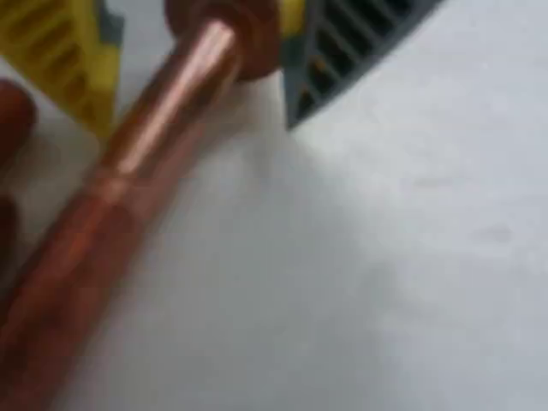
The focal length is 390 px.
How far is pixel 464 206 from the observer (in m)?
0.12

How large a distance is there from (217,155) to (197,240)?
3.3cm

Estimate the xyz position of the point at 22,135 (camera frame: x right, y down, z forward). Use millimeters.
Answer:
(-64, -17, 104)

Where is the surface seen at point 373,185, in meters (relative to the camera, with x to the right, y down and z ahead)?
(0.031, -0.004, 0.111)

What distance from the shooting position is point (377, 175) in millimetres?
109

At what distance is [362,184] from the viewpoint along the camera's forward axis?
111 mm

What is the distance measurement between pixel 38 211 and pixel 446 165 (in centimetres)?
12.0

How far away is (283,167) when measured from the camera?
106mm

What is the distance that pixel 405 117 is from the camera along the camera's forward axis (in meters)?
0.10

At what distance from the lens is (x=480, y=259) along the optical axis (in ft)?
0.43

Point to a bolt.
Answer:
[162, 120]

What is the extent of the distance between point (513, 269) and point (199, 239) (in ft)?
0.36

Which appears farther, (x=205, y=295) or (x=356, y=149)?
(x=205, y=295)

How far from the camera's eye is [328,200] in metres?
0.11

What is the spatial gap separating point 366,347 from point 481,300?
49 mm

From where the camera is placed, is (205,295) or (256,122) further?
(205,295)

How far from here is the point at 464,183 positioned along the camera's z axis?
0.11m
